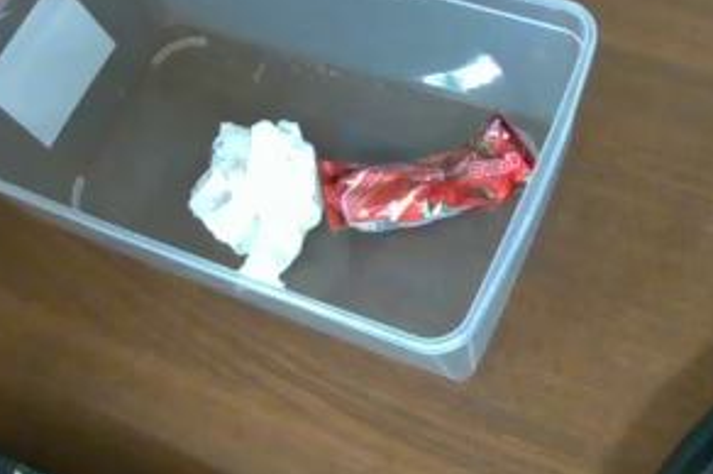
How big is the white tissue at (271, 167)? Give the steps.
Physical size ≈ 7.9 cm
Endpoints: (237, 250), (291, 122)
Size in the image = sqrt((291 - 237)^2 + (250 - 122)^2) = 139 px
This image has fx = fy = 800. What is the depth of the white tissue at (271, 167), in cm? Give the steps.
Depth = focal length * physical size / size in the image = 800 * 7.9 / 139 = 45.5 cm
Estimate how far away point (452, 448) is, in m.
0.405
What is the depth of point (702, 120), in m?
0.460
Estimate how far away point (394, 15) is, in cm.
43.5
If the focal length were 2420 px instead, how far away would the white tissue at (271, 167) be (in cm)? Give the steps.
Depth = focal length * physical size / size in the image = 2420 * 7.9 / 139 = 137.5 cm
